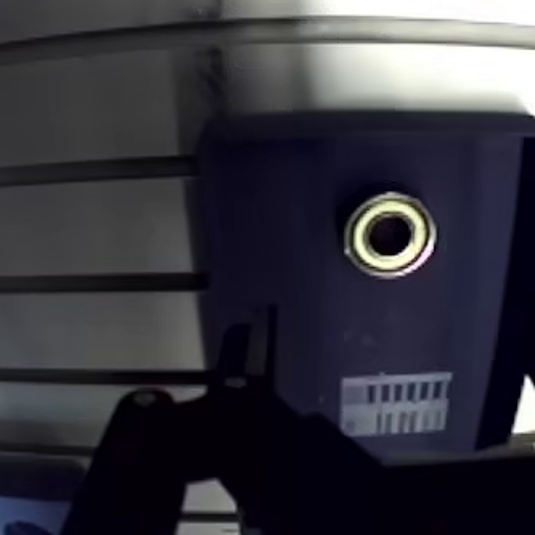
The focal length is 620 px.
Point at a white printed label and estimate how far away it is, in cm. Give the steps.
Pixel: (394, 404)
Opposite edges: (342, 407), (448, 402)
Size in pixels = √((448 - 342)² + (407 - 402)²) = 106 px
Physical size ≈ 5.0 cm
Depth = focal length · physical size / size in pixels = 620 · 5.0 / 106 = 29.2 cm
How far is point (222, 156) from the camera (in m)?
0.223
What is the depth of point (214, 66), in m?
0.213
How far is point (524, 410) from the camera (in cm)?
28.9
